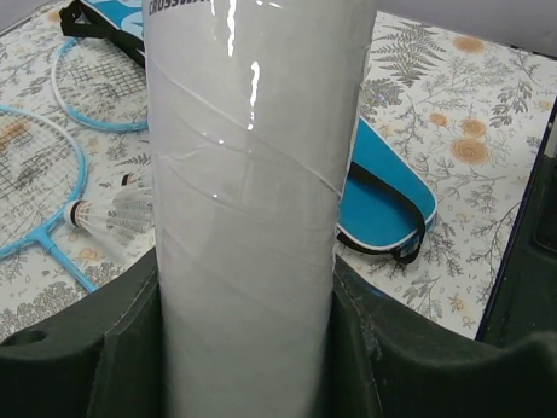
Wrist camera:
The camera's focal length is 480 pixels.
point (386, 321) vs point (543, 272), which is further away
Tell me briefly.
When point (386, 321) and point (543, 272) are compared by camera distance, the farther is point (543, 272).
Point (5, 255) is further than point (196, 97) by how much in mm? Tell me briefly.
Point (5, 255) is farther from the camera than point (196, 97) by 328mm.
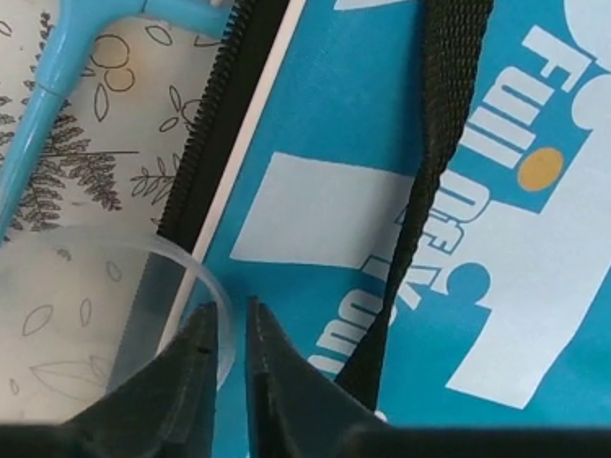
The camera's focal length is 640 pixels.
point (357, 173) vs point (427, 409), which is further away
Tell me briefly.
When point (357, 173) and point (427, 409) are compared by camera distance, the farther is point (427, 409).
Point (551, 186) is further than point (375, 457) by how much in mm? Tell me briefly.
Point (551, 186) is farther from the camera than point (375, 457) by 125mm.
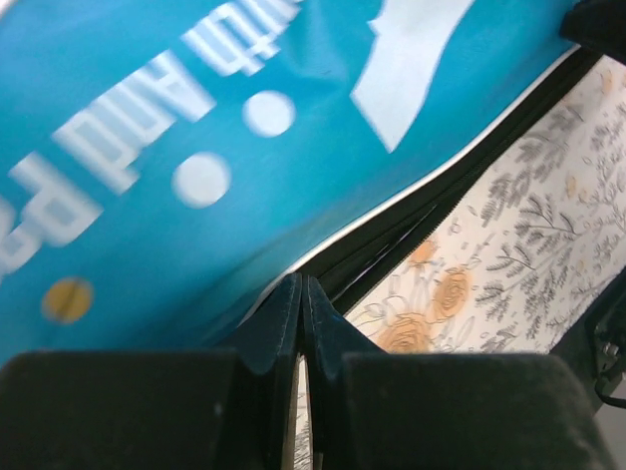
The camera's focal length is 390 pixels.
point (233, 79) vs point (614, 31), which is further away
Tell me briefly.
When point (233, 79) and point (614, 31) are compared by camera distance, the farther is point (614, 31).
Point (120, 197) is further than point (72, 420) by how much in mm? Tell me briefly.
Point (120, 197) is farther from the camera than point (72, 420) by 95mm.
